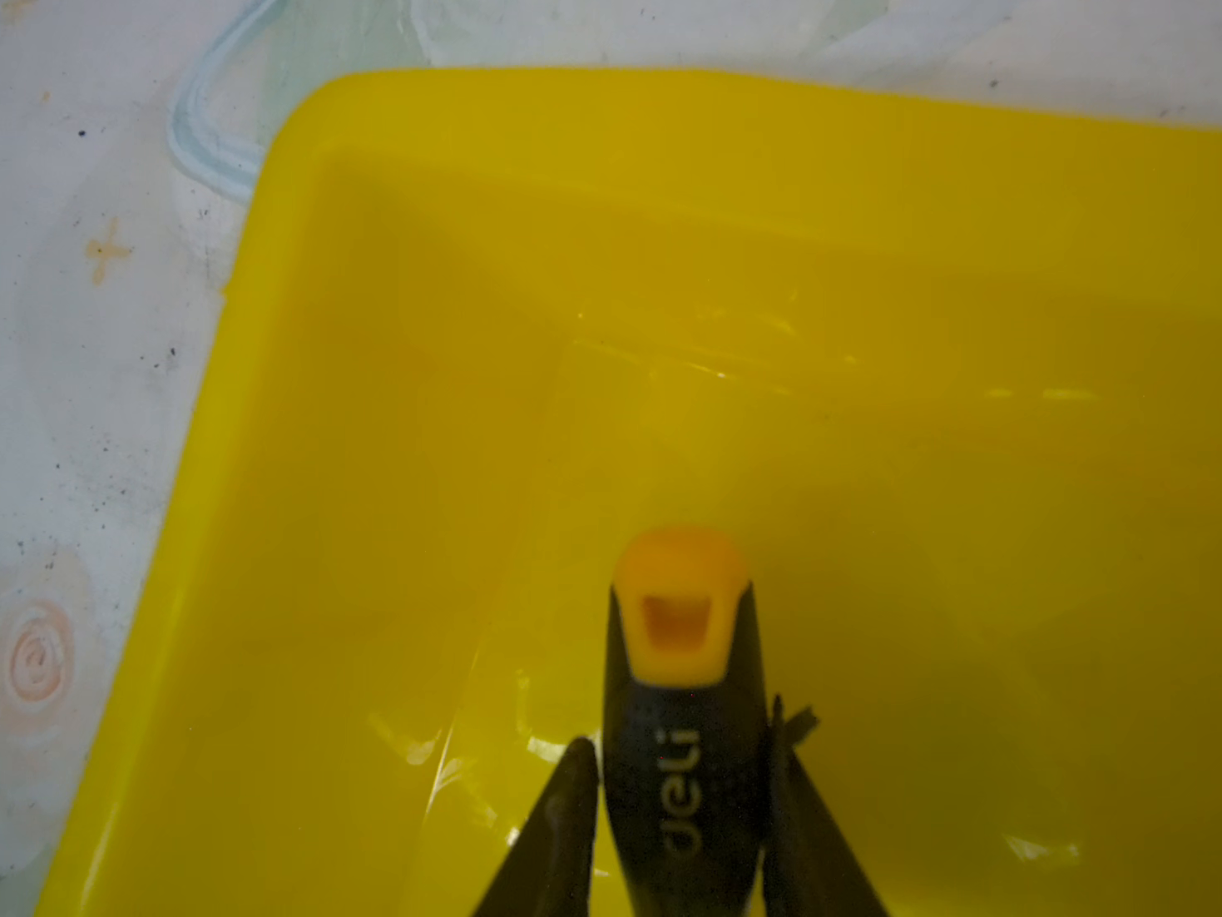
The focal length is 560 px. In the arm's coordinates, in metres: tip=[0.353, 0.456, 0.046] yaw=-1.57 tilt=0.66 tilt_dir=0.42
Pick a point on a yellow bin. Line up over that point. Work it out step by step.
Yellow bin: at (1132, 516)
Where the gripper would land: (671, 759)
Error right in the picture ≈ 0.080 m
Error up in the picture ≈ 0.037 m
Picture right, in the arm's axes = (cos(yaw), sin(yaw)) = (cos(-1.57), sin(-1.57)) = (0.001, -1.000)
Picture up, in the arm's axes = (-sin(yaw), cos(yaw)) = (1.000, 0.001)
Move = error right × picture right + error up × picture up = 0.080 × (0.001, -1.000) + 0.037 × (1.000, 0.001) = (0.037, -0.080) m
Goal = tip + move = (0.353, 0.456) + (0.037, -0.080) = (0.390, 0.376) m
Distance to move = √(0.037² + (-0.080)²) = 0.088 m
Lined up before moving (within 0.02 m)? 0.088 ≥ 0.02, so no
